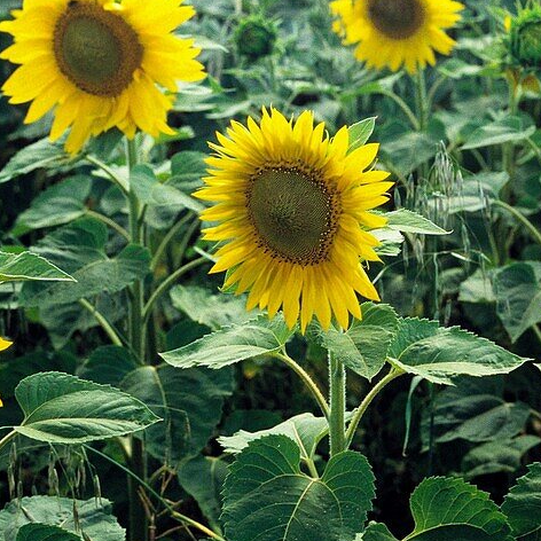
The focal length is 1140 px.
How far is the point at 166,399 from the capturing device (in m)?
2.25

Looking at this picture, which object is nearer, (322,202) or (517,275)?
(322,202)

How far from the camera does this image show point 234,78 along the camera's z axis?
416 centimetres

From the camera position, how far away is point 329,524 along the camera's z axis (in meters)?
1.56

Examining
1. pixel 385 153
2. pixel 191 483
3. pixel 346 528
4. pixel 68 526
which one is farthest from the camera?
pixel 385 153

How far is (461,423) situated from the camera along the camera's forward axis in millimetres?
2575

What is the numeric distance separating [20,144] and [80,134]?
7.40ft

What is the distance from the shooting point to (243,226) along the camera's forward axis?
5.99 feet

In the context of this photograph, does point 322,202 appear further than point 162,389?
No

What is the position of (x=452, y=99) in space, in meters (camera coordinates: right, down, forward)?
(0.65, -0.61, 4.03)

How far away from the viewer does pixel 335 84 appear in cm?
390

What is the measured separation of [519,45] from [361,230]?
1063mm

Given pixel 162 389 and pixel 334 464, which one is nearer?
pixel 334 464

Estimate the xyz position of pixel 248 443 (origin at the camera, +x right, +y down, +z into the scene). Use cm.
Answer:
(-3, 26, 173)

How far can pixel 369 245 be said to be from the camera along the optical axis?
171 centimetres

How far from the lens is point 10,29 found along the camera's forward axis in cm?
243

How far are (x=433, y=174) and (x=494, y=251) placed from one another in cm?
97

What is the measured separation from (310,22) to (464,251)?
6.38ft

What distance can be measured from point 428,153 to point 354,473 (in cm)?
167

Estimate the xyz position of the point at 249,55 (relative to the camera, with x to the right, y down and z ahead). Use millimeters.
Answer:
(-62, -634, 3344)

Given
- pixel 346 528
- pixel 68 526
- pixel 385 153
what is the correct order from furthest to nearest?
pixel 385 153
pixel 68 526
pixel 346 528

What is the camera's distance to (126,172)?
8.32 ft

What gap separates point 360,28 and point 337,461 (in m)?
1.94
